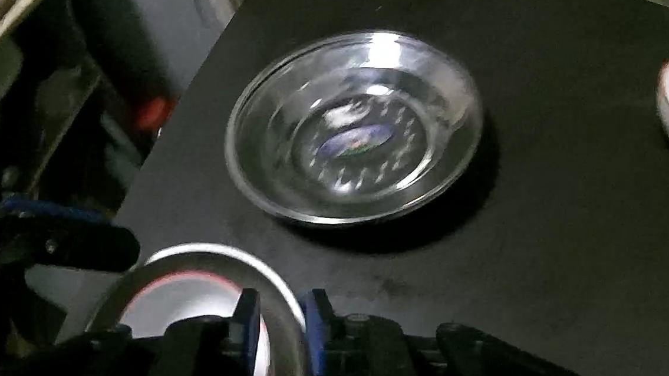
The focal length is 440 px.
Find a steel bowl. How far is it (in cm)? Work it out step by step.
Position in the image: (359, 127)
Opposite edges: (225, 152), (481, 104)
Span in pixels = √((481 − 225)² + (152 − 104)²) = 260 px
Real span ≈ 16.2 cm
Depth = focal length × real span ÷ span in pixels = 440 × 16.2 ÷ 260 = 27.4 cm
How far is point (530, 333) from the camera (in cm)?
19.4
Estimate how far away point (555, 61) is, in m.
0.287
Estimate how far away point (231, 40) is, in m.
0.405
